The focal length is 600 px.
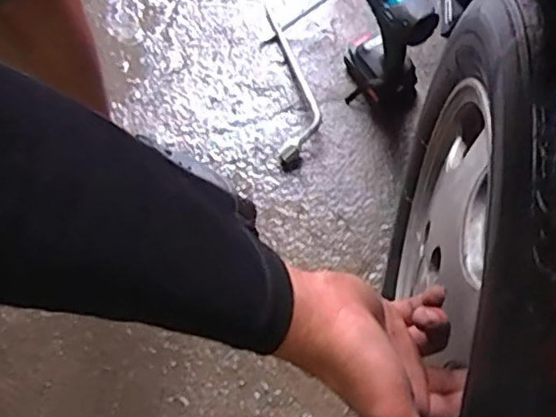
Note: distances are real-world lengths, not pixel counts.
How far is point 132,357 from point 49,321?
0.420 ft

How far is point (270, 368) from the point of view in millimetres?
828

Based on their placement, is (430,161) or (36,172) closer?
(36,172)

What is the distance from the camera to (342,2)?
1029 millimetres

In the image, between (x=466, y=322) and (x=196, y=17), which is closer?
(x=466, y=322)

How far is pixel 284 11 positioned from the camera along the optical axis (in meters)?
1.029

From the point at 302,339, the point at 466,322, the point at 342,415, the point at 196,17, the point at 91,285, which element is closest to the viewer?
the point at 91,285

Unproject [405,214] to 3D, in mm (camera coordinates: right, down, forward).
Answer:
(161, 6, 749)

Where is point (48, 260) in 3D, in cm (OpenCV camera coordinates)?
(-10.1, 2.2, 28.5)

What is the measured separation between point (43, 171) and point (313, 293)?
6.26 inches

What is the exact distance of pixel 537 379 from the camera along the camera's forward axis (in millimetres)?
277

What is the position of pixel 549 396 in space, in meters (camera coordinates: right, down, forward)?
(0.123, 0.084, 0.271)

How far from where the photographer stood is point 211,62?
3.303 feet

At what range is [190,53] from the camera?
3.344 ft

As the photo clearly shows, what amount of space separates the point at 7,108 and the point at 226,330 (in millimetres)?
152

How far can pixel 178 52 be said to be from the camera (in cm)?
101.9

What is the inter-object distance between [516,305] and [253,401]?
57.7 cm

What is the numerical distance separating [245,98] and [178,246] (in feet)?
2.303

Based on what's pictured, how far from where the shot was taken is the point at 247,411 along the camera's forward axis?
0.812 metres

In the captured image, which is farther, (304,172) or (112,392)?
(304,172)

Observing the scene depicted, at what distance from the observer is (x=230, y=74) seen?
3.256ft

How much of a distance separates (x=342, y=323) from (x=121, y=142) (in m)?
0.153

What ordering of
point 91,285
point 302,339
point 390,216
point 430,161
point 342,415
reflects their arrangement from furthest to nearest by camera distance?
point 390,216 → point 342,415 → point 430,161 → point 302,339 → point 91,285
